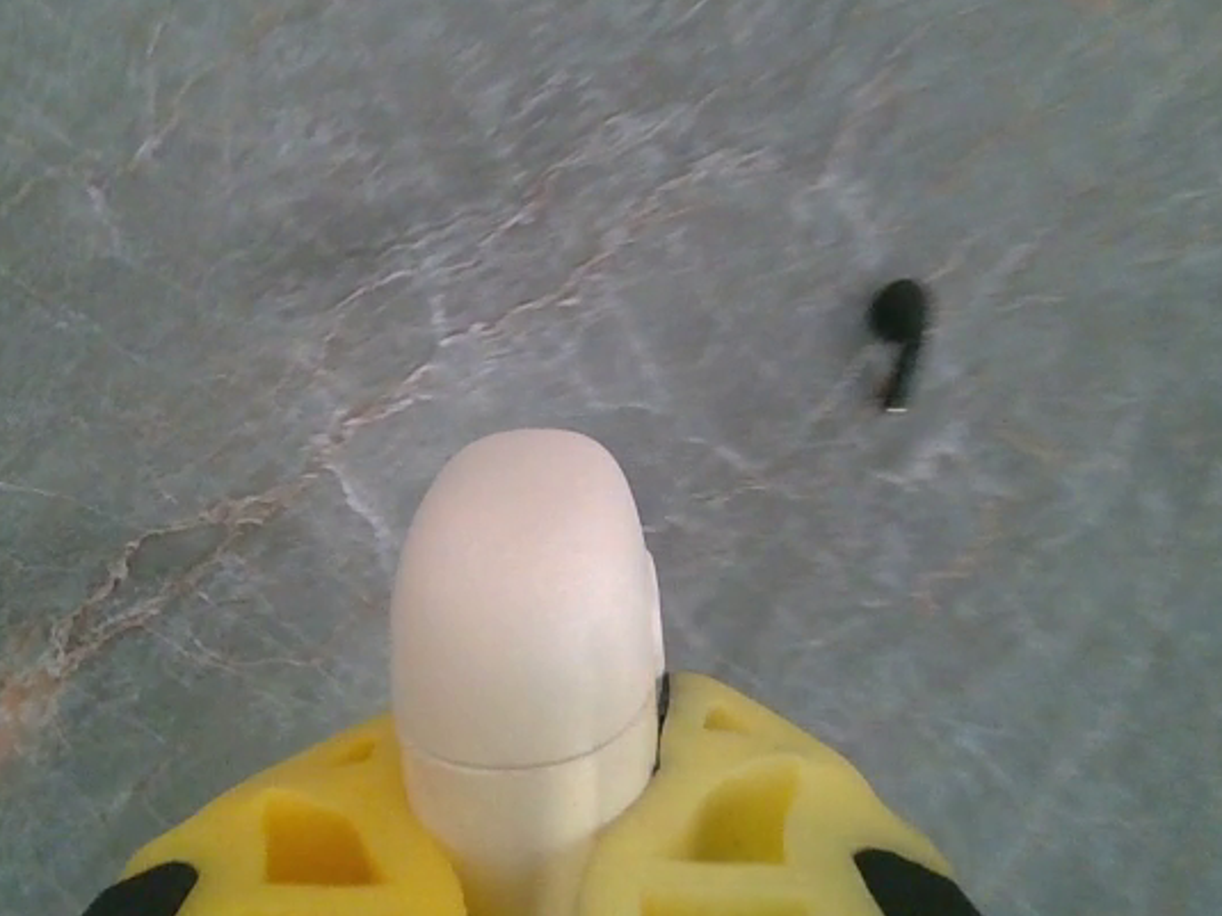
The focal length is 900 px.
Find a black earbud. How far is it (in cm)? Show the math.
Pixel: (901, 309)
Endpoints: (899, 279), (899, 412)
Apparent size = 412 - 279 = 133 px
True size ≈ 3.3 cm
Distance from the camera = focal length × true size / apparent size = 900 × 3.3 / 133 = 22.3 cm
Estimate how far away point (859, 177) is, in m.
0.232
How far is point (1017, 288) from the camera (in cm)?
25.2
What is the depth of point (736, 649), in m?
0.192
